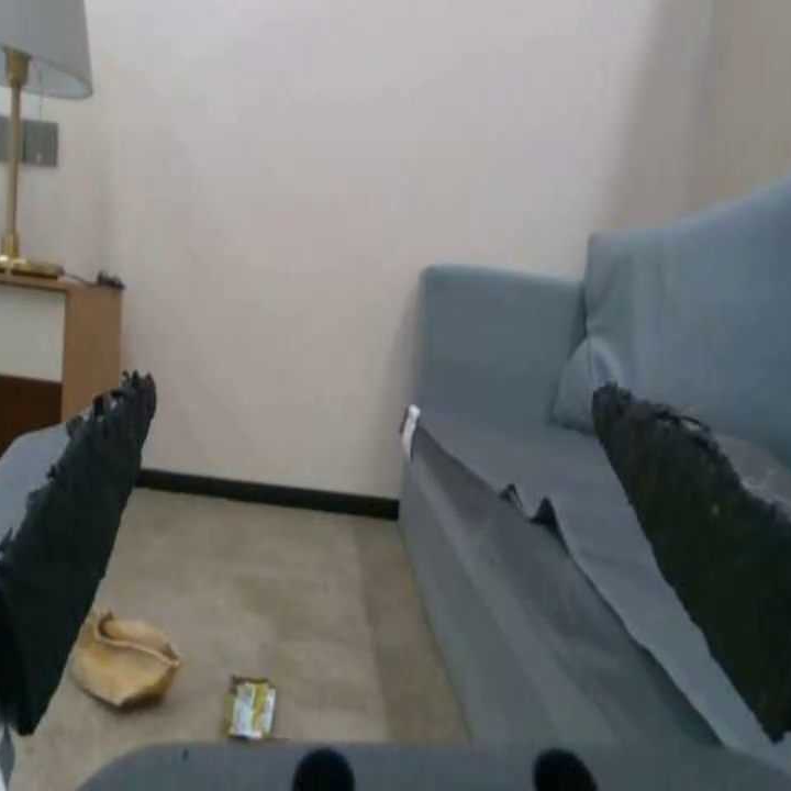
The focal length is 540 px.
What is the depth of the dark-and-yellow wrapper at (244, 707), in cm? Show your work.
Actual size ≈ 7.4 cm
Edges: (225, 706), (275, 711)
Size in the image = sqrt((275 - 225)^2 + (711 - 706)^2) = 50 px
Distance = focal length * actual size / size in the image = 540 * 7.4 / 50 = 79.9 cm
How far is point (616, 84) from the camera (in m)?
1.527
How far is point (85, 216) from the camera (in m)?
1.537
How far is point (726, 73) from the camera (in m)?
1.440
